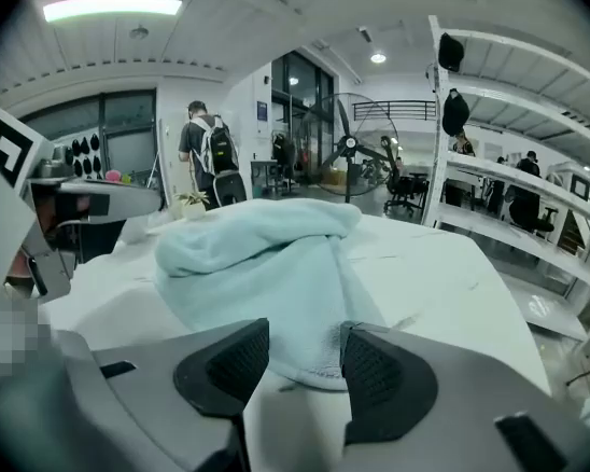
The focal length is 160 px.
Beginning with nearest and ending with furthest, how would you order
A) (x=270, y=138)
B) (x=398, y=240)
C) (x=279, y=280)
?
(x=279, y=280) → (x=398, y=240) → (x=270, y=138)

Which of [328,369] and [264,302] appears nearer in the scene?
[328,369]

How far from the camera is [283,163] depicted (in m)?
3.800

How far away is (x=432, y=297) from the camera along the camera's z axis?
13.2 cm

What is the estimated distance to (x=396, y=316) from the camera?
11.9 cm

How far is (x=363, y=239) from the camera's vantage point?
27.1 cm

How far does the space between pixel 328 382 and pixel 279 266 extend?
9.9cm

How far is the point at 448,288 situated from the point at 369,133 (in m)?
1.278

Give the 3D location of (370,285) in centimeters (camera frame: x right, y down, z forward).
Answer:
(8.2, 5.3, 16.2)

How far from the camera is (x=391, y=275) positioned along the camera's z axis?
17.5 cm

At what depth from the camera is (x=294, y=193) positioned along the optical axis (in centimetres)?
369.8

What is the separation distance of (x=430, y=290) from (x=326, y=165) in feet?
3.856

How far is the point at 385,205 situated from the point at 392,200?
128 mm

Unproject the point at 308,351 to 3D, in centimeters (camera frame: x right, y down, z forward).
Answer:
(0.9, 8.0, 9.8)

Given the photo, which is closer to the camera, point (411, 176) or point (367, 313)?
point (367, 313)

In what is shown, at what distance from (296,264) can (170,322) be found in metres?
0.129

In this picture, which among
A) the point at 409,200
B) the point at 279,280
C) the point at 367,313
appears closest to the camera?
the point at 367,313

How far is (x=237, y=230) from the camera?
0.662 feet

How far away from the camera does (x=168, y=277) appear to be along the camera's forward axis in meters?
0.175

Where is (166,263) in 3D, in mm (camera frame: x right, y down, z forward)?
(-159, 32, 171)

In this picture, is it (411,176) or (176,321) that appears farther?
(411,176)

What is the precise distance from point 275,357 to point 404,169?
2.638 metres

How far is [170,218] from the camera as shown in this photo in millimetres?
2112
